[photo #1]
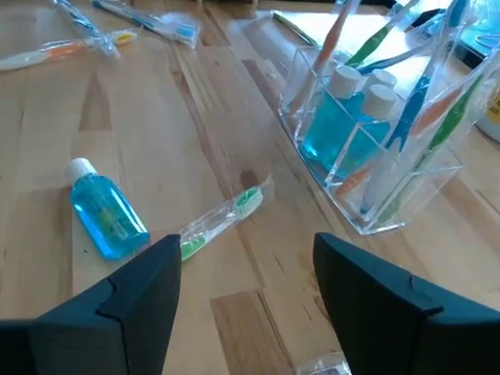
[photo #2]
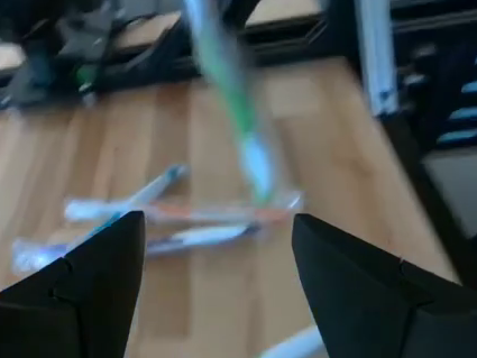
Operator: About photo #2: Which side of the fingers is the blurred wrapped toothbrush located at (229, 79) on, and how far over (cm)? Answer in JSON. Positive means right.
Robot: {"right_cm": 0.3}
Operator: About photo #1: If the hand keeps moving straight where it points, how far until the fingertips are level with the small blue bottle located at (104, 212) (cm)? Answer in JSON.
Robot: {"result_cm": 12.1}
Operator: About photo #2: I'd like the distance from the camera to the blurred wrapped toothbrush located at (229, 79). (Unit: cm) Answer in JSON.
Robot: {"result_cm": 11.2}
